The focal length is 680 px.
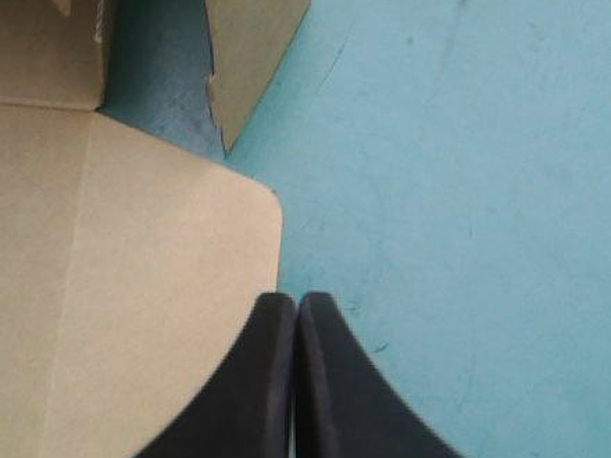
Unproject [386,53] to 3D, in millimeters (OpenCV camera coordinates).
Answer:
(42, -92, 352)

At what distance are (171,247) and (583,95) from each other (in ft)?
0.746

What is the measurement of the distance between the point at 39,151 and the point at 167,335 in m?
0.107

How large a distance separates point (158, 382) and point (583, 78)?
26.4 cm

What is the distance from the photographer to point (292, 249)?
337mm

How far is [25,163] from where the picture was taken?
326 millimetres

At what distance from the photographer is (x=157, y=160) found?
13.07 inches

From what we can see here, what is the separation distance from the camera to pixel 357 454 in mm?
75

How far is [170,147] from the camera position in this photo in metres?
0.333

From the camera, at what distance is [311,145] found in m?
0.344

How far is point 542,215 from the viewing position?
354 mm

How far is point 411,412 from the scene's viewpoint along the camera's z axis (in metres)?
0.086

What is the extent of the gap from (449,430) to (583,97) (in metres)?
0.183

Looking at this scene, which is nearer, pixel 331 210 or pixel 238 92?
pixel 238 92

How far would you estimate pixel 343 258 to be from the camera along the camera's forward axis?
34.0 centimetres

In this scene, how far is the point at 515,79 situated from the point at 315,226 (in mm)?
132

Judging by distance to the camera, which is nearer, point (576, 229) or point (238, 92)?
point (238, 92)

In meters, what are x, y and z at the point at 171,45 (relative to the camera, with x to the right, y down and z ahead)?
(-0.068, -0.093, 0.339)

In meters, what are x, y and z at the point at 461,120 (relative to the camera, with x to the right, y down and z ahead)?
(0.081, -0.056, 0.353)

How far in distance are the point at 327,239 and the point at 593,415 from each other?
0.504ft

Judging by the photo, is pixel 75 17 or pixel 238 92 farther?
pixel 75 17
